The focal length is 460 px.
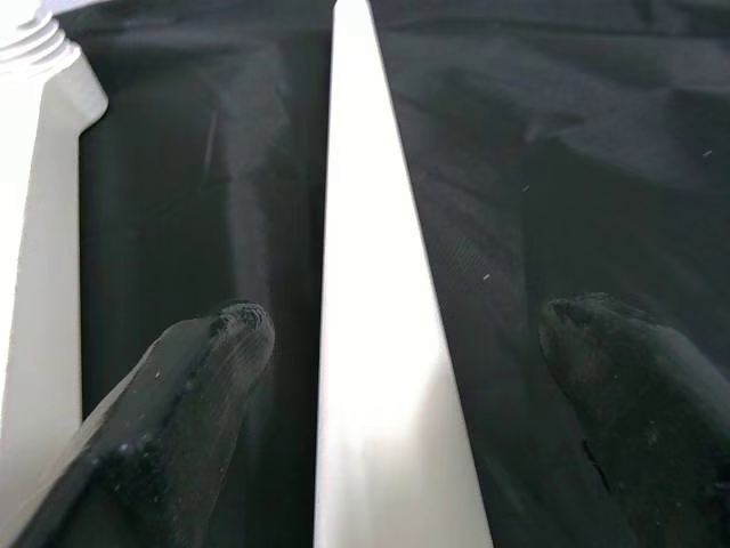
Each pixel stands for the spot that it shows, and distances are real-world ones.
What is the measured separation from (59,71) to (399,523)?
0.241 meters

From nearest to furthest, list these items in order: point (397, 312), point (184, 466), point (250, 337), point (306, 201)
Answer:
point (184, 466)
point (250, 337)
point (397, 312)
point (306, 201)

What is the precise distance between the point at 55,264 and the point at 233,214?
68 mm

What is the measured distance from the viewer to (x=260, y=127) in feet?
0.775

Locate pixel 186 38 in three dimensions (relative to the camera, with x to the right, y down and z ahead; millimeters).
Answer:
(-116, -150, 300)

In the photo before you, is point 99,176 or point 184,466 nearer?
point 184,466

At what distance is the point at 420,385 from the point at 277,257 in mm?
91

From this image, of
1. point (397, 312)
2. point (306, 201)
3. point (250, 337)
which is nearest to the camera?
point (250, 337)

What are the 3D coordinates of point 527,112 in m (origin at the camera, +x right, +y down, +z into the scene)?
(0.084, -0.079, 0.236)

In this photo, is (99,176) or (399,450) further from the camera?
(99,176)

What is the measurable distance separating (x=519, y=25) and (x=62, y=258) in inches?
10.50

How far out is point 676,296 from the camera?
0.160 metres

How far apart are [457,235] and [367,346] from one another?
0.259 feet

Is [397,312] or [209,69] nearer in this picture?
[397,312]

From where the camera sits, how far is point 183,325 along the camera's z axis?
78 millimetres

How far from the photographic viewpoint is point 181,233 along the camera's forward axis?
0.647 feet

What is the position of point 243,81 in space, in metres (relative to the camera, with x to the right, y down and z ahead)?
(-0.069, -0.106, 0.262)

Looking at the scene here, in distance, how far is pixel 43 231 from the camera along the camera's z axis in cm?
17.3

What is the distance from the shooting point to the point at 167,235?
0.197 m

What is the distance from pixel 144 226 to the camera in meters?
0.202

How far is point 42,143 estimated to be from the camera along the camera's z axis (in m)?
0.196

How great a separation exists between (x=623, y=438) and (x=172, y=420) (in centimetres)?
6.9

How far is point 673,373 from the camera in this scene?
0.209ft
